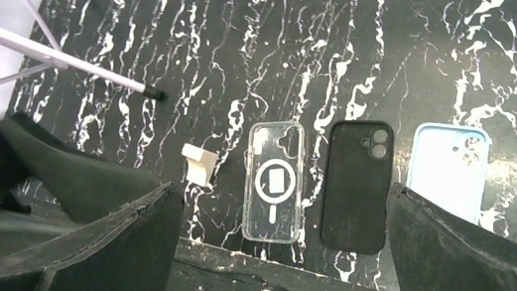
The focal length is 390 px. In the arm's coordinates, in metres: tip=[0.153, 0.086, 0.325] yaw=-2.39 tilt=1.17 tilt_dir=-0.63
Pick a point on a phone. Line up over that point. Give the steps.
Phone: pixel (358, 175)
Where the gripper would land: (402, 226)
Offset right in the picture ≈ -0.045 m
Offset up in the picture ≈ 0.059 m
Picture right, in the arm's axes = (cos(yaw), sin(yaw)) = (cos(-2.39), sin(-2.39)) = (-0.731, -0.683)
Picture up, in the arm's axes = (-sin(yaw), cos(yaw)) = (0.683, -0.731)
Move = offset right · picture right + offset up · picture up = -0.045 · (-0.731, -0.683) + 0.059 · (0.683, -0.731) = (0.073, -0.012) m
Target = tip + move = (0.153, 0.086) + (0.073, -0.012) = (0.226, 0.074) m
Distance to move = √(0.073² + (-0.012)²) = 0.074 m
Already lined up (within 0.02 m)? 0.074 ≥ 0.02, so no
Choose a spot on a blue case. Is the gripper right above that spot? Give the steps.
Blue case: pixel (449, 158)
Where the gripper would land: (402, 226)
Offset right in the picture ≈ 0.055 m
Offset up in the picture ≈ 0.070 m
Picture right, in the arm's axes = (cos(yaw), sin(yaw)) = (cos(-2.39), sin(-2.39)) = (-0.731, -0.683)
Picture up, in the arm's axes = (-sin(yaw), cos(yaw)) = (0.683, -0.731)
Move = offset right · picture right + offset up · picture up = 0.055 · (-0.731, -0.683) + 0.070 · (0.683, -0.731) = (0.008, -0.089) m
Target = tip + move = (0.153, 0.086) + (0.008, -0.089) = (0.161, -0.003) m
Distance to move = √(0.008² + (-0.089)²) = 0.089 m
Lined up (within 0.02 m)? 0.089 ≥ 0.02, so no
